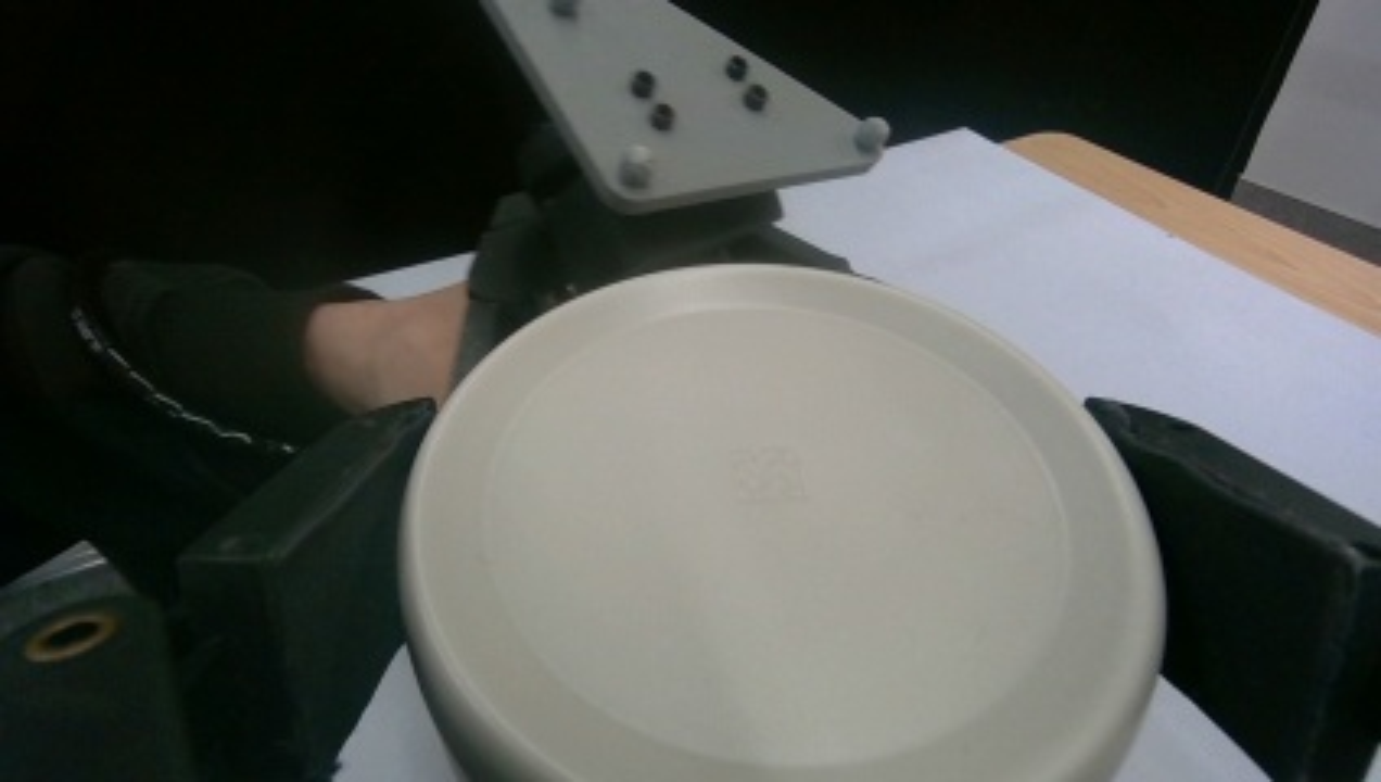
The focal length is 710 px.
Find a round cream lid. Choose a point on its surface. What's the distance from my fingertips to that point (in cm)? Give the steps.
Where the fingertips would meet: pixel (745, 431), depth ≈ 11.2 cm
Round cream lid: pixel (780, 545), depth ≈ 7.0 cm
Ahead = object depth - fingertip depth = 7.0 - 11.2 = -4.2 cm
Right of the fingertips ≈ 0.0 cm
Down from the fingertips ≈ 0.9 cm
Total distance = sqrt(ahead^2 + right^2 + down^2) = sqrt((-4.2)^2 + 0.0^2 + 0.9^2) = 4.3 cm
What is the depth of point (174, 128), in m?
0.48
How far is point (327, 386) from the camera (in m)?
0.23
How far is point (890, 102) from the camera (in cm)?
71.6
